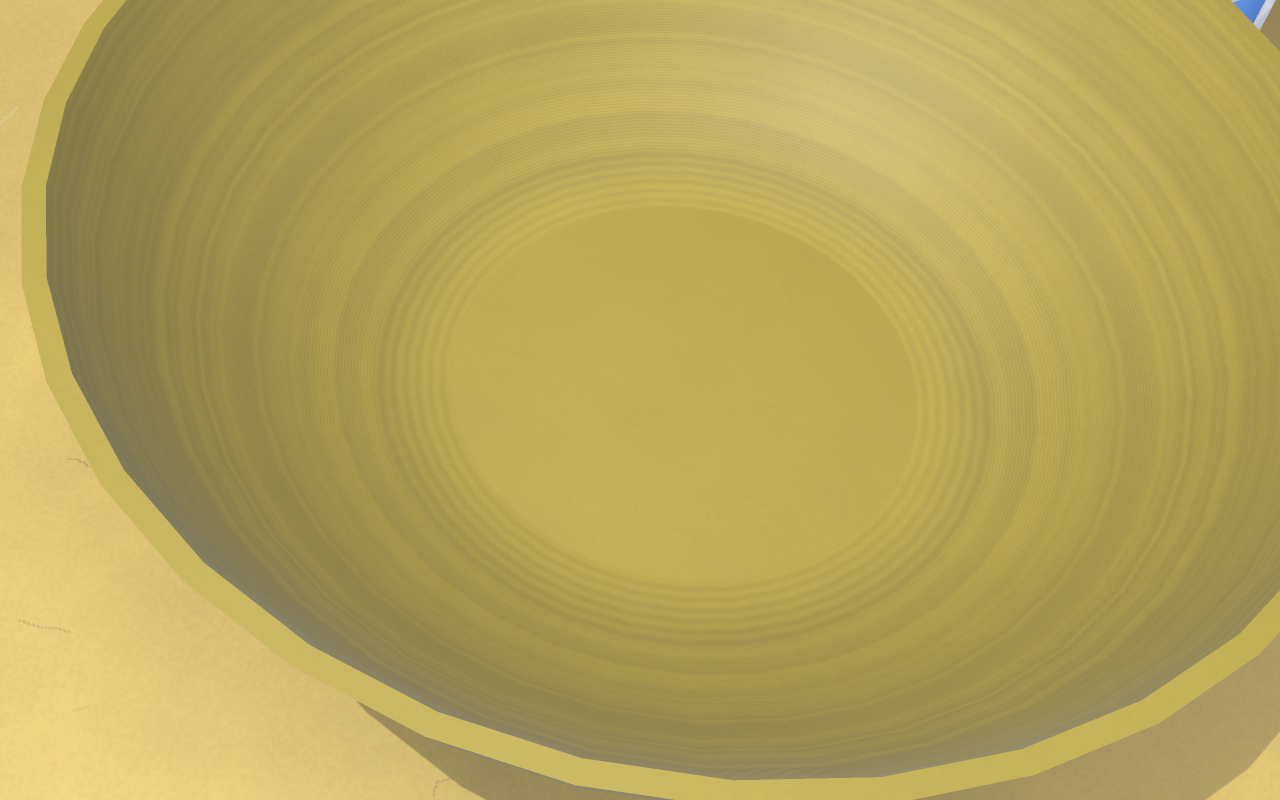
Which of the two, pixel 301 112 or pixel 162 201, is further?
pixel 301 112

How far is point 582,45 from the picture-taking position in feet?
0.901

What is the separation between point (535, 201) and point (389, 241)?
1.14 inches

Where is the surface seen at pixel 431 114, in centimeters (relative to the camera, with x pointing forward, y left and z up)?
(26.4, 3.7, 5.0)

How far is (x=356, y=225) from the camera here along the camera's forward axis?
251mm

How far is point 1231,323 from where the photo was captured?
228 mm

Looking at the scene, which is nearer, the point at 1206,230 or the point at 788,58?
the point at 1206,230

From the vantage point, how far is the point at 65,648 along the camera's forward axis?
215mm

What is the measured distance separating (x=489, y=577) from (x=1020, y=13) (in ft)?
0.447

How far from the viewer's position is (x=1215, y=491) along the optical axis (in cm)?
21.0

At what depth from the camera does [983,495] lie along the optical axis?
237 millimetres

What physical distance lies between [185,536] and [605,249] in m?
0.114

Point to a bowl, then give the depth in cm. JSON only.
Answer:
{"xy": [689, 365], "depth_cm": 25.1}

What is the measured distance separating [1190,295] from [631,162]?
101mm

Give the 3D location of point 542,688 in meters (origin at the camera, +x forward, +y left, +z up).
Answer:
(0.198, 0.013, -0.038)

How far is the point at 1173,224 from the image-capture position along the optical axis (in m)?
0.243

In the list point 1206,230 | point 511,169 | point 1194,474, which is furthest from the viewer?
point 511,169

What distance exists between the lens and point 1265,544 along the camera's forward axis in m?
0.191
